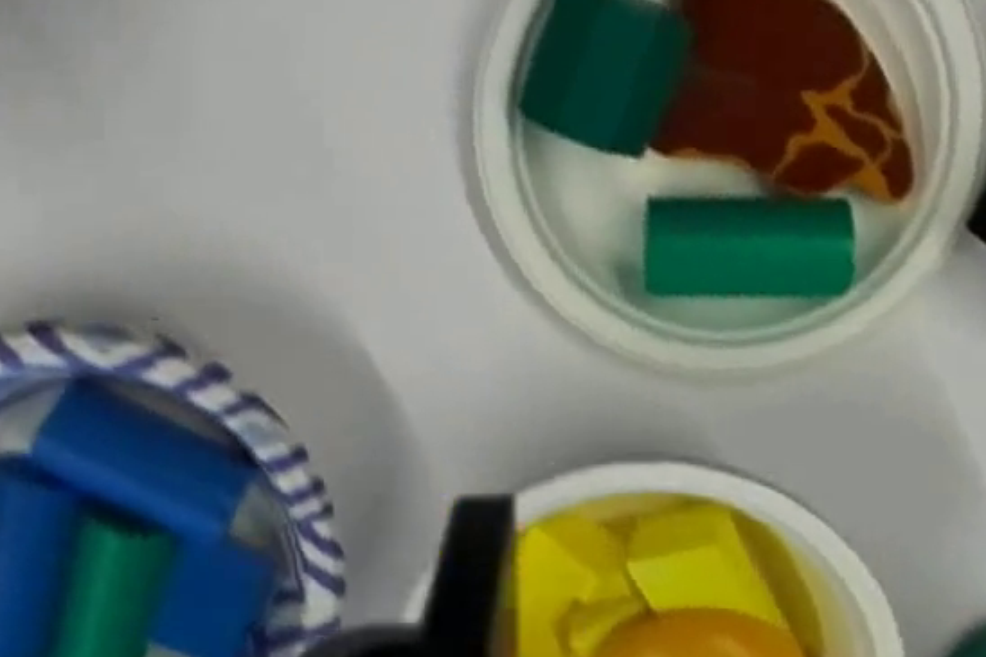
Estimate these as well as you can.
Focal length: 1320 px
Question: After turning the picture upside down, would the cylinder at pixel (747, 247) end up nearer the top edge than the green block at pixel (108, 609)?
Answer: No

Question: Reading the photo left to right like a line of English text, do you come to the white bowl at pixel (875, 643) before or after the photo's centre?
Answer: After

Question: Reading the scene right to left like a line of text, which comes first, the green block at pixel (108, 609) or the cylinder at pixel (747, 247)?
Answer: The cylinder

